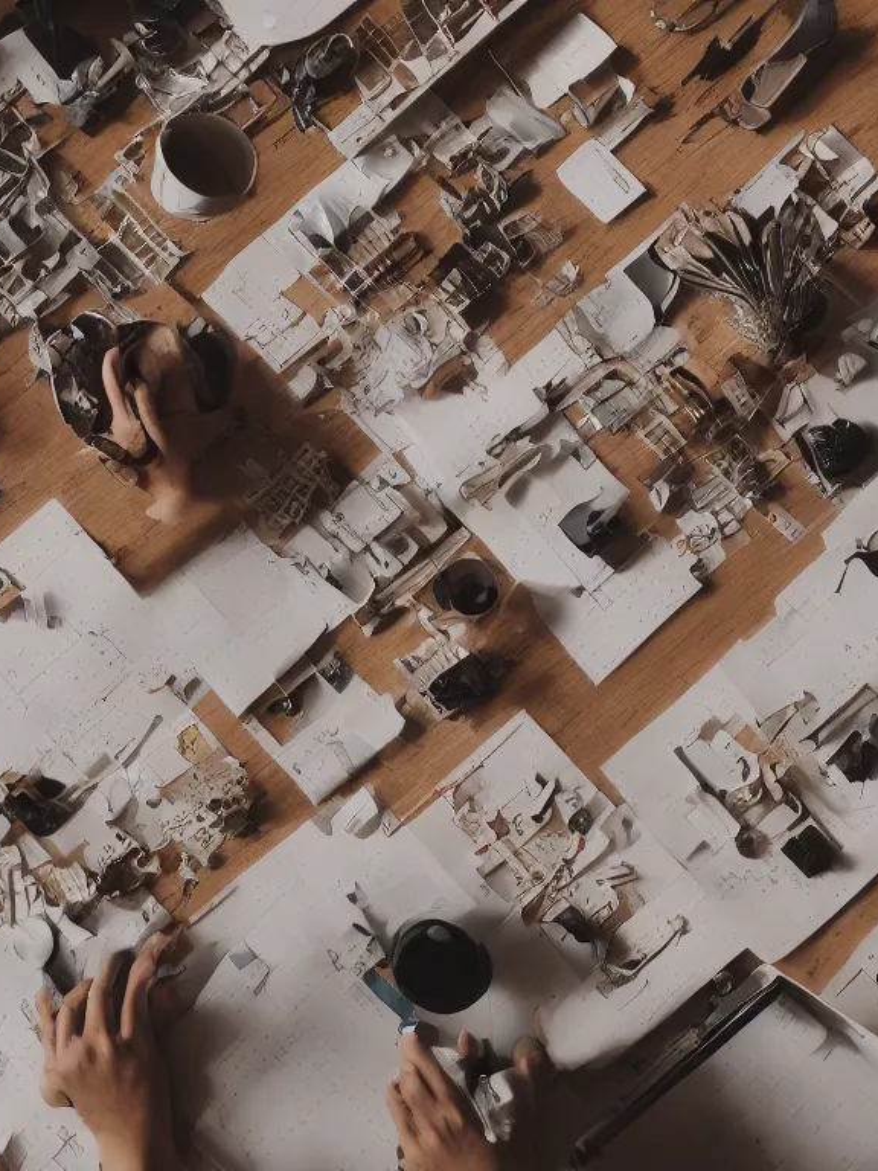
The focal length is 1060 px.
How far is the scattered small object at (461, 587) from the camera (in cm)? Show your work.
Endpoints: (430, 587), (499, 587)
True size: about 6.3 cm
Apparent size = 499 - 430 = 69 px
Depth = focal length * true size / apparent size = 1060 * 6.3 / 69 = 96.8 cm
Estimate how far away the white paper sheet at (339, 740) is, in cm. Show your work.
Endpoints: (295, 783), (394, 697)
True size: about 12.0 cm
Apparent size = sqrt((394 - 295)^2 + (783 - 697)^2) = 131 px
Depth = focal length * true size / apparent size = 1060 * 12.0 / 131 = 97.1 cm
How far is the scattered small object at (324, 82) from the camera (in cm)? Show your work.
Endpoints: (290, 107), (356, 46)
True size: about 8.4 cm
Apparent size = sqrt((356 - 290)^2 + (107 - 46)^2) = 90 px
Depth = focal length * true size / apparent size = 1060 * 8.4 / 90 = 98.9 cm
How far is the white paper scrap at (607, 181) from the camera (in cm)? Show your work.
Endpoints: (572, 153), (627, 209)
True size: about 7.2 cm
Apparent size = sqrt((627 - 572)^2 + (209 - 153)^2) = 78 px
Depth = focal length * true size / apparent size = 1060 * 7.2 / 78 = 97.8 cm
